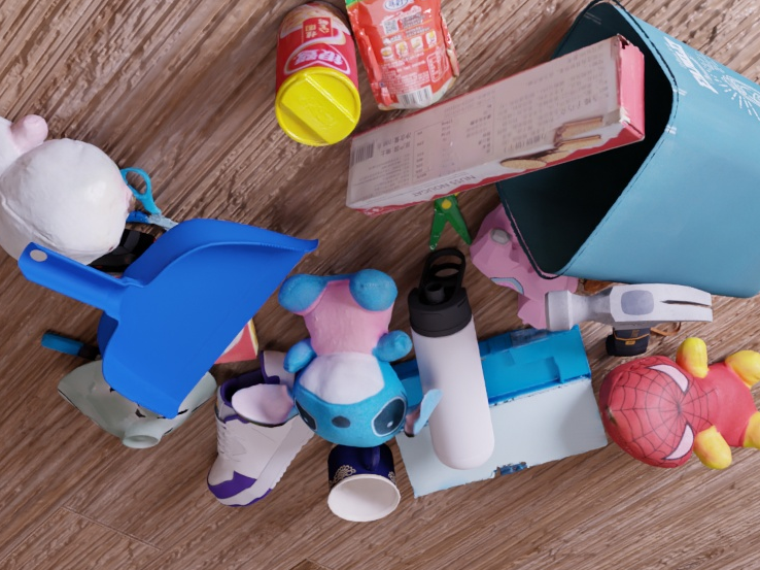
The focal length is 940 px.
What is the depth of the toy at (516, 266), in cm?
96.0
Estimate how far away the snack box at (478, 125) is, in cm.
78.5
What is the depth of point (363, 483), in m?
1.105
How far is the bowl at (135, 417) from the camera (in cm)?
104.8
